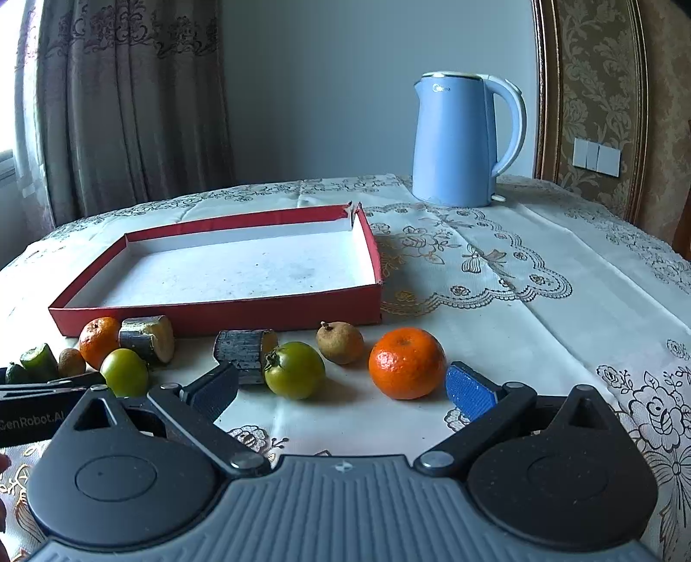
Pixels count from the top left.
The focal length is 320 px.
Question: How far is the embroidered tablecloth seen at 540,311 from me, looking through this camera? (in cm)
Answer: Maybe 24.2 centimetres.

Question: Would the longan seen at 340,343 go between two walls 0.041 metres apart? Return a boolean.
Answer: True

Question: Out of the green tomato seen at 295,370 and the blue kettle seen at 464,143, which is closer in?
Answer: The green tomato.

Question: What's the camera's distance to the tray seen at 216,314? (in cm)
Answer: About 21.8 centimetres.

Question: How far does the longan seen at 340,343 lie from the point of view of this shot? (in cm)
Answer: It's roughly 19.7 centimetres from the lens.

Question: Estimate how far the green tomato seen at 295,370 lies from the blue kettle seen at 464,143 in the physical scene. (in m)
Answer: Approximately 0.450 metres.

